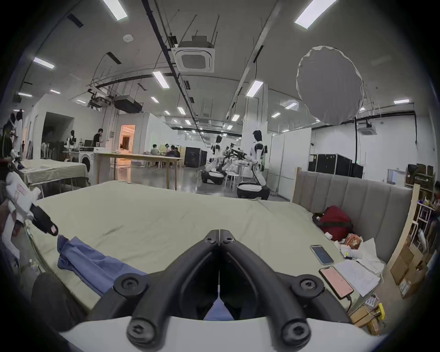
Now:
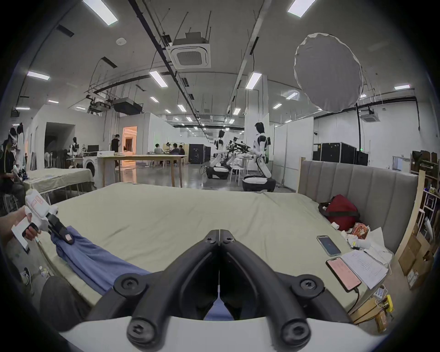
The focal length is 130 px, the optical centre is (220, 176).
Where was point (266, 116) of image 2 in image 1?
[265, 125]
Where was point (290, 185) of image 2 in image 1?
[284, 194]
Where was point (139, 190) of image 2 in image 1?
[134, 189]
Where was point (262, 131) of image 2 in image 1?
[260, 139]
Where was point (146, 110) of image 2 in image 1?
[146, 109]
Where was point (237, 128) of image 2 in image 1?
[235, 134]
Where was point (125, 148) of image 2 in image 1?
[122, 146]
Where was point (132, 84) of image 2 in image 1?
[134, 83]
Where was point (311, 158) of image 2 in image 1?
[306, 168]
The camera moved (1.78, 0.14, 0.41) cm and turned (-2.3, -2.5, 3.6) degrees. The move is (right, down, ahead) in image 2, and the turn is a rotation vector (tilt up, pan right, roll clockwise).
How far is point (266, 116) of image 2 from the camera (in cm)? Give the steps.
In image 1: (265, 125)
Lens distortion: too large to triangulate
Depth by eye ≈ 345.7 cm
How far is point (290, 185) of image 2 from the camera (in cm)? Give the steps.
In image 1: (284, 194)
Lens distortion: too large to triangulate
Depth by eye ≈ 302.8 cm
